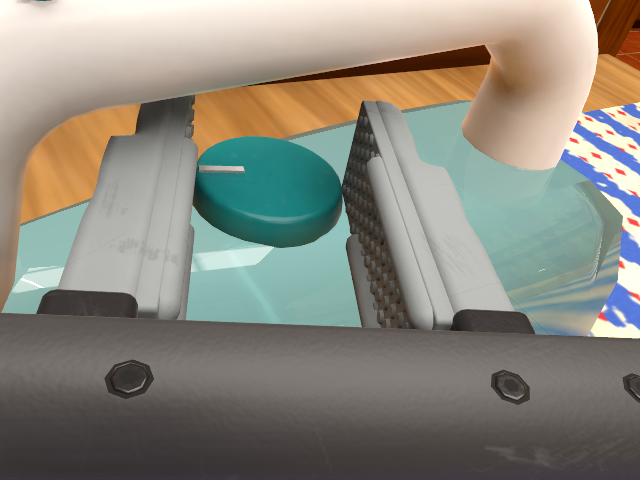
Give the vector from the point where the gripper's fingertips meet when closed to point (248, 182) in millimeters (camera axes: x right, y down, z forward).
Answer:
(-6, 12, -3)

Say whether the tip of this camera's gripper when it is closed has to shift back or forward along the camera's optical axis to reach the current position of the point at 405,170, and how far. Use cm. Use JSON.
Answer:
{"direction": "back", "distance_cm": 3.0}

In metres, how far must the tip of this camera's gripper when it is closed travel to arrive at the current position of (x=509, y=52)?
0.074

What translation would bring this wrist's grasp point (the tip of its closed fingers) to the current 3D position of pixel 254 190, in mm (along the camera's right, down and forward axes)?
(-4, 14, -5)

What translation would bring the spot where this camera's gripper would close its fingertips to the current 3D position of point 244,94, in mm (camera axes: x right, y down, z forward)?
(-35, -65, 211)

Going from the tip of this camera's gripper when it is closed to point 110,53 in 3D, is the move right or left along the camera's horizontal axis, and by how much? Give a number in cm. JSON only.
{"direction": "left", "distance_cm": 2.2}

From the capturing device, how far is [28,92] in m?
0.089

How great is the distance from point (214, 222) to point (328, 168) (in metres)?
0.037

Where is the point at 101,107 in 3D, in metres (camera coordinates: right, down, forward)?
(-0.039, -0.024, 0.104)

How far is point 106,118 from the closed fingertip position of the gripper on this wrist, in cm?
19.3

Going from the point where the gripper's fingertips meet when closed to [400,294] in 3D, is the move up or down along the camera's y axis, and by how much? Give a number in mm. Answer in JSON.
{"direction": "down", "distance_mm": 37}

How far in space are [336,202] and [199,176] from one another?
1.41 inches

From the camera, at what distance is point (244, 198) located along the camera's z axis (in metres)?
0.143

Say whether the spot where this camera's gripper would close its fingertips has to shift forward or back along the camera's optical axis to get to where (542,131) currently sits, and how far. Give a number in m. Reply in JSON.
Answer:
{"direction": "forward", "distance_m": 0.040}

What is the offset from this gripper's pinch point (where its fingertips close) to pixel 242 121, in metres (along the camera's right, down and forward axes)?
(-0.033, -0.042, 0.185)

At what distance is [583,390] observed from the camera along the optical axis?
0.228 feet

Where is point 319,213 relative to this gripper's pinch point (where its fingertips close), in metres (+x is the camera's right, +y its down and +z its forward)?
(0.012, 0.020, -0.006)

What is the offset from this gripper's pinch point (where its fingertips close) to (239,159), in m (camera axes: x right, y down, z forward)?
(-0.009, 0.005, 0.005)

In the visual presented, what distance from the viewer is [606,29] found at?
2273 millimetres

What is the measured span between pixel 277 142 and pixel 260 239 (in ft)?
0.123
